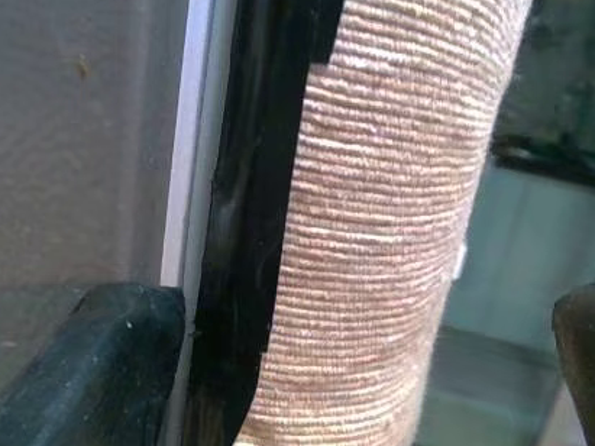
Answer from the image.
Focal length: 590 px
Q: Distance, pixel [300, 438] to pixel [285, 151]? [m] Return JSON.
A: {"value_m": 0.050}
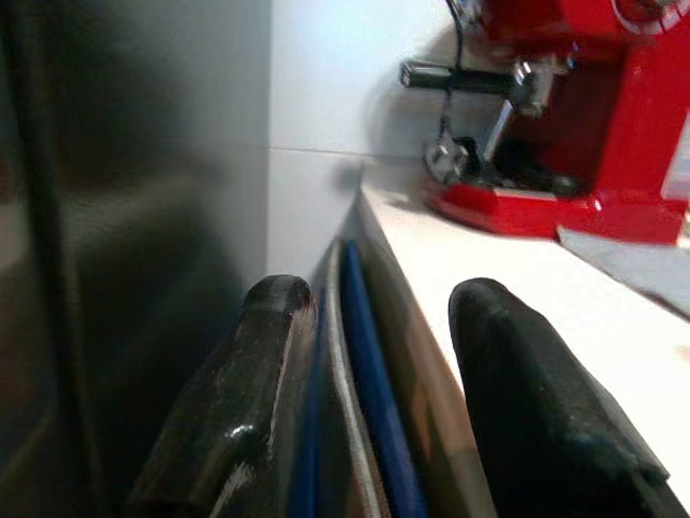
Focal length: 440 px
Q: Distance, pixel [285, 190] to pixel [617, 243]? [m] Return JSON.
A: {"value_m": 0.417}
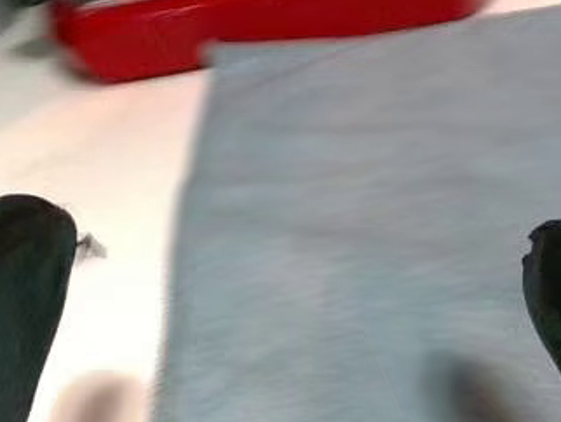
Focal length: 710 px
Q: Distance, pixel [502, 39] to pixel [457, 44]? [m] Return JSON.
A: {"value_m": 0.020}
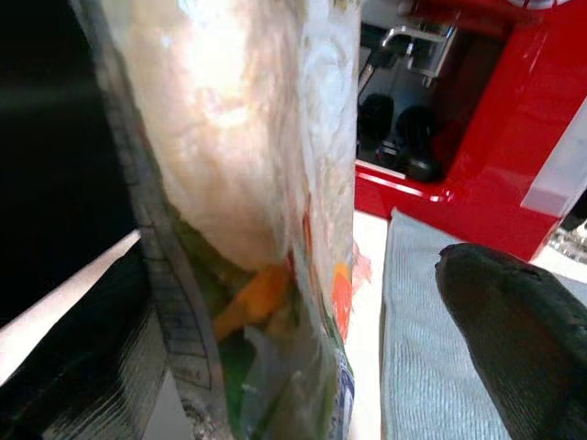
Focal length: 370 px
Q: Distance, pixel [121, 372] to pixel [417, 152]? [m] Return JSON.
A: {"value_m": 0.346}
